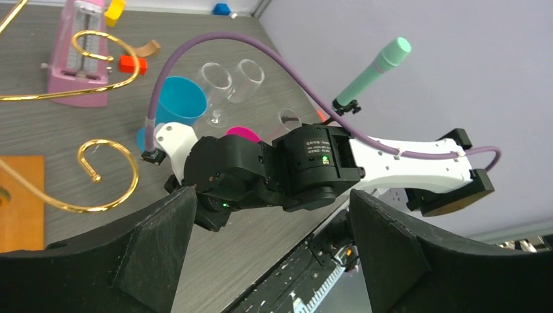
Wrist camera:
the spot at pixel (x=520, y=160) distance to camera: 70 cm.
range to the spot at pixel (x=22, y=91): 48 cm.
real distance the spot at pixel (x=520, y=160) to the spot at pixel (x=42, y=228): 100 cm.
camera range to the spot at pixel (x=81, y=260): 6 cm.
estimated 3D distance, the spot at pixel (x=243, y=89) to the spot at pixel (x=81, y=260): 55 cm.
